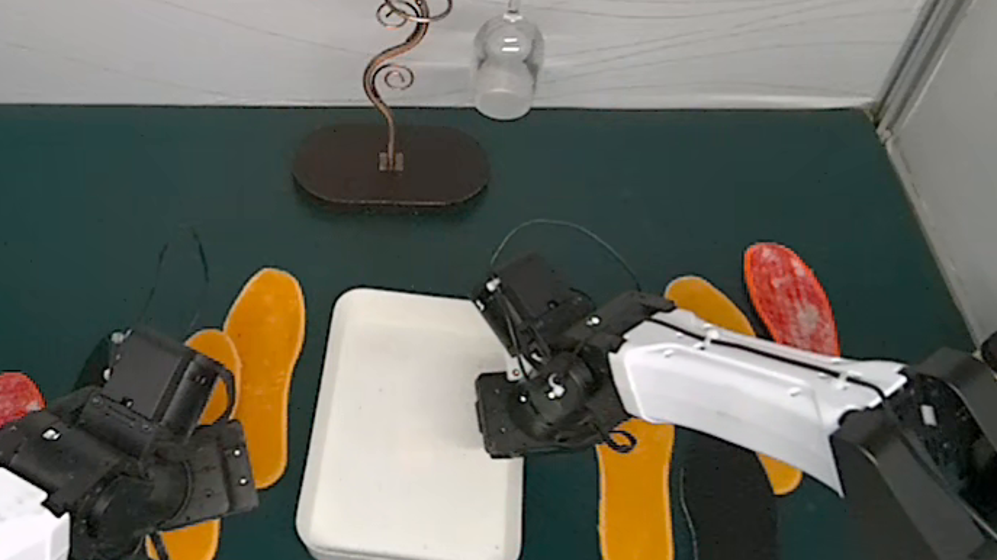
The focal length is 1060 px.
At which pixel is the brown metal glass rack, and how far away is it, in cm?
(338, 167), 118.3 cm
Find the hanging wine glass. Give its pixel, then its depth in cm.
(510, 50), 99.0 cm
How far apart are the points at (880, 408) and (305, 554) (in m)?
0.509
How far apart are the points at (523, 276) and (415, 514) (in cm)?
27.6
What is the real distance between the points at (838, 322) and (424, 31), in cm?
50.3
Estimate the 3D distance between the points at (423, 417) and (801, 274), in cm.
42.3
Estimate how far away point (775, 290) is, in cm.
108.3
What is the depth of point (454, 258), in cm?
112.3
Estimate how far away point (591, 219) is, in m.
1.169
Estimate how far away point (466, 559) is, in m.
0.896
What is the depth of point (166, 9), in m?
1.156
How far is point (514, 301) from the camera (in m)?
0.778
